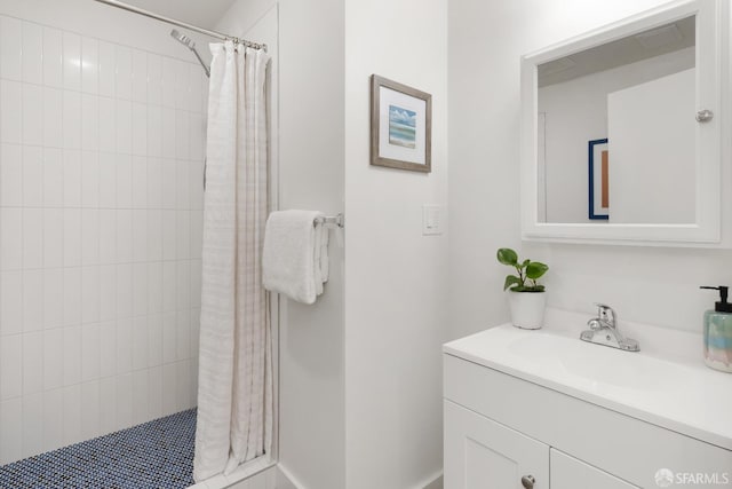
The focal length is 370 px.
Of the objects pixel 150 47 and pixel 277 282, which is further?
pixel 150 47

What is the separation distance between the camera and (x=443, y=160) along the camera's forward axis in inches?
64.3

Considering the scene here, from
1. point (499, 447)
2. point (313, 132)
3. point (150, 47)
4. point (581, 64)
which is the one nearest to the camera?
point (499, 447)

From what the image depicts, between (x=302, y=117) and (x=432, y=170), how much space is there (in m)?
0.58

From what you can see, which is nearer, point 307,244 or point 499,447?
point 499,447

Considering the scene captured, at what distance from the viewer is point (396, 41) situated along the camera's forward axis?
1430 millimetres

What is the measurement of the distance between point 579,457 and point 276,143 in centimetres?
153

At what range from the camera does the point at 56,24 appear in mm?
1870

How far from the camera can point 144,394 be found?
2.17 meters

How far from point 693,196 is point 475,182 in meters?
0.71

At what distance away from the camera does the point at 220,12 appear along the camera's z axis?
7.01 feet

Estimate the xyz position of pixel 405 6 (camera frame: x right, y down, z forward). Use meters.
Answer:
(0.15, -0.93, 1.46)

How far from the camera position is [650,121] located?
1.07 m

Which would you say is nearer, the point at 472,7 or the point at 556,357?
the point at 556,357

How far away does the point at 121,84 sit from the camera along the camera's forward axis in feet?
6.73

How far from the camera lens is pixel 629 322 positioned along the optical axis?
113 centimetres

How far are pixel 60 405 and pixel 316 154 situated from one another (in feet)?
6.21

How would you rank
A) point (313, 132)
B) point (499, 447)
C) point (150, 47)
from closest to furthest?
point (499, 447), point (313, 132), point (150, 47)

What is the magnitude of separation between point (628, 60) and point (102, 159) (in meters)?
2.38

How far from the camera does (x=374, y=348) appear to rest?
4.57 ft

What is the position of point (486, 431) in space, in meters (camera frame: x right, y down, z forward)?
(0.33, 0.51, 1.01)

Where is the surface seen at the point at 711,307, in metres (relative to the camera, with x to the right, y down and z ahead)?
(0.92, 0.17, 0.99)

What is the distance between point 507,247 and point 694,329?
600 mm
